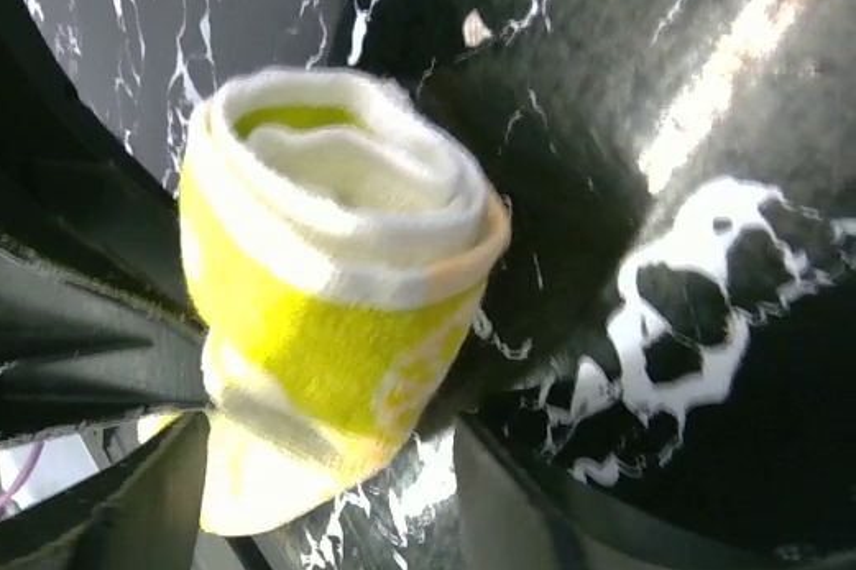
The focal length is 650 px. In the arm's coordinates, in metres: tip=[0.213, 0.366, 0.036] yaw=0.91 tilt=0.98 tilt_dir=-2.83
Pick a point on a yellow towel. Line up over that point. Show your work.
Yellow towel: at (331, 288)
Where the gripper would land: (329, 427)
Offset right in the picture ≈ 0.031 m
Offset up in the picture ≈ 0.045 m
Picture right, in the arm's axes = (cos(yaw), sin(yaw)) = (cos(0.91), sin(0.91)) = (0.614, 0.790)
Picture up, in the arm's axes = (-sin(yaw), cos(yaw)) = (-0.790, 0.614)
Move = offset right · picture right + offset up · picture up = 0.031 · (0.614, 0.790) + 0.045 · (-0.790, 0.614) = (-0.017, 0.052) m
Target = tip + move = (0.213, 0.366) + (-0.017, 0.052) = (0.196, 0.418) m
Length of the move = √((-0.017)² + 0.052²) = 0.055 m
Already lined up (within 0.02 m)? 0.055 ≥ 0.02, so no
